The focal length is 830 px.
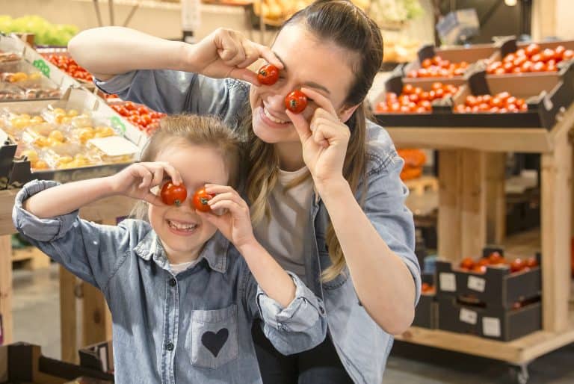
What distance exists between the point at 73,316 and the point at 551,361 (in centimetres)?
256

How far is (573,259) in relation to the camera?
17.6 feet

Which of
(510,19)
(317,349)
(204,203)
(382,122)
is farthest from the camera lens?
(510,19)

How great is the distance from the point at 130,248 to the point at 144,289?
0.30ft

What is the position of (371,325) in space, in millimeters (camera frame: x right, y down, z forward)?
(183, 288, 1788)

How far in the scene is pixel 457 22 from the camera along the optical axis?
5.62 meters

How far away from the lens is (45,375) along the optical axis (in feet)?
8.86

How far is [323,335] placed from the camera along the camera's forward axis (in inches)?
64.1

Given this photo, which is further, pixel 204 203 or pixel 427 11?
pixel 427 11

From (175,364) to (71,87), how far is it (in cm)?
146

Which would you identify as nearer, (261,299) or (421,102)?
(261,299)

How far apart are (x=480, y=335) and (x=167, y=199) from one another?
2938mm

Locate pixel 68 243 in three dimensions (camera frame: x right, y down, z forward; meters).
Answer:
(-0.44, 0.11, 1.68)

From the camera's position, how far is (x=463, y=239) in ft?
15.7

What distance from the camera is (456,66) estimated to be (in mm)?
4902

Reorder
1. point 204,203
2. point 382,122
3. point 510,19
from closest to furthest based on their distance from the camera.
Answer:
point 204,203
point 382,122
point 510,19

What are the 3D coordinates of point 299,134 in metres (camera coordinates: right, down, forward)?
(0.02, -0.11, 1.54)

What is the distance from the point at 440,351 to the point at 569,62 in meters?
1.72

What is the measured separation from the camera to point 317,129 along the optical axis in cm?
147

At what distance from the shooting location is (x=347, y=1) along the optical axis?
1677 millimetres

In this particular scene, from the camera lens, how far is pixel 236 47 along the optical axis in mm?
1605

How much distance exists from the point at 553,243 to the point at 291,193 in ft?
8.57

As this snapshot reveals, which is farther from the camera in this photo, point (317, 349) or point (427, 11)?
point (427, 11)
